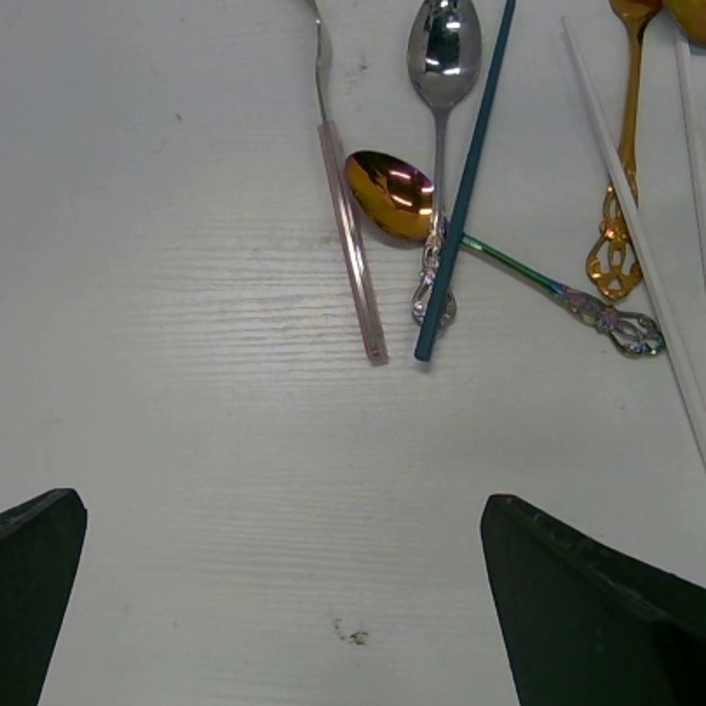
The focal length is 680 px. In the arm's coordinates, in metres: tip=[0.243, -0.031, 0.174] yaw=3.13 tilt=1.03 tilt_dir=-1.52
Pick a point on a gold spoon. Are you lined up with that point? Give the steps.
Gold spoon: at (389, 189)
Spot straight below the gripper: (328, 520)
Offset right in the image ~ 0.028 m
Offset up in the image ~ 0.147 m
Image right, in the arm's axes = (cos(yaw), sin(yaw)) = (cos(3.13), sin(3.13)) = (-1.000, 0.012)
Image up, in the arm's axes = (-sin(yaw), cos(yaw)) = (-0.012, -1.000)
Move = offset right * image right + offset up * image up = 0.028 * (-1.000, 0.012) + 0.147 * (-0.012, -1.000) = (-0.030, -0.147) m
Target = tip + move = (0.243, -0.031) + (-0.030, -0.147) = (0.213, -0.178) m
Distance to move = sqrt((-0.030)**2 + (-0.147)**2) = 0.150 m
Lined up (within 0.02 m)? 0.150 >= 0.02, so no
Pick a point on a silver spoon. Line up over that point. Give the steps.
Silver spoon: at (443, 53)
Spot straight below the gripper: (328, 520)
Offset right in the image ~ 0.054 m
Offset up in the image ~ 0.214 m
Image right, in the arm's axes = (cos(yaw), sin(yaw)) = (cos(3.13), sin(3.13)) = (-1.000, 0.012)
Image up, in the arm's axes = (-sin(yaw), cos(yaw)) = (-0.012, -1.000)
Move = offset right * image right + offset up * image up = 0.054 * (-1.000, 0.012) + 0.214 * (-0.012, -1.000) = (-0.057, -0.213) m
Target = tip + move = (0.243, -0.031) + (-0.057, -0.213) = (0.186, -0.244) m
Distance to move = sqrt((-0.057)**2 + (-0.213)**2) = 0.220 m
Lined up before the move (within 0.02 m)? 0.220 >= 0.02, so no
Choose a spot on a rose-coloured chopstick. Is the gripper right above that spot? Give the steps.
Rose-coloured chopstick: at (349, 227)
Spot straight below the gripper: (328, 520)
Offset right in the image ~ 0.009 m
Offset up in the image ~ 0.136 m
Image right, in the arm's axes = (cos(yaw), sin(yaw)) = (cos(3.13), sin(3.13)) = (-1.000, 0.012)
Image up, in the arm's axes = (-sin(yaw), cos(yaw)) = (-0.012, -1.000)
Move = offset right * image right + offset up * image up = 0.009 * (-1.000, 0.012) + 0.136 * (-0.012, -1.000) = (-0.011, -0.136) m
Target = tip + move = (0.243, -0.031) + (-0.011, -0.136) = (0.232, -0.167) m
Distance to move = sqrt((-0.011)**2 + (-0.136)**2) = 0.136 m
Lined up (within 0.02 m)? 0.136 >= 0.02, so no
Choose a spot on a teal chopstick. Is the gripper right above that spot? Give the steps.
Teal chopstick: at (464, 194)
Spot straight below the gripper: (328, 520)
Offset right in the image ~ 0.063 m
Offset up in the image ~ 0.150 m
Image right, in the arm's axes = (cos(yaw), sin(yaw)) = (cos(3.13), sin(3.13)) = (-1.000, 0.012)
Image up, in the arm's axes = (-sin(yaw), cos(yaw)) = (-0.012, -1.000)
Move = offset right * image right + offset up * image up = 0.063 * (-1.000, 0.012) + 0.150 * (-0.012, -1.000) = (-0.065, -0.149) m
Target = tip + move = (0.243, -0.031) + (-0.065, -0.149) = (0.178, -0.180) m
Distance to move = sqrt((-0.065)**2 + (-0.149)**2) = 0.163 m
Lined up (within 0.02 m)? 0.163 >= 0.02, so no
